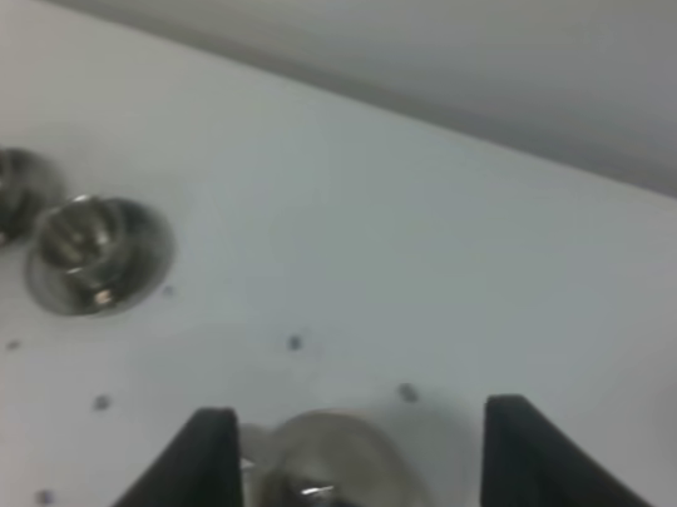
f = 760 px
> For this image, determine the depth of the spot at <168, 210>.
547 millimetres
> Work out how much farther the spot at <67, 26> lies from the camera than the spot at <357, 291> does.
151 millimetres
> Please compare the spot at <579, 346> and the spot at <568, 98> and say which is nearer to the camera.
the spot at <579, 346>
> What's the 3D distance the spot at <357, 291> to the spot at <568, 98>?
211 millimetres
